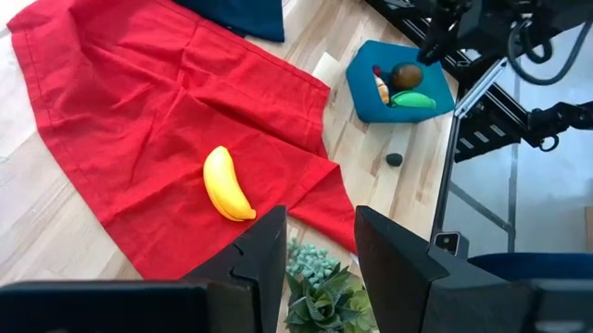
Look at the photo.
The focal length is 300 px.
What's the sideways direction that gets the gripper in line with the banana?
left
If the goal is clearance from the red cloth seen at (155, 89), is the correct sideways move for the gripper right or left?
right
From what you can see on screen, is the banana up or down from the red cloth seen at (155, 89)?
down
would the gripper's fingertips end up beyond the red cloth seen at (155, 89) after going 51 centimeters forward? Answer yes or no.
yes
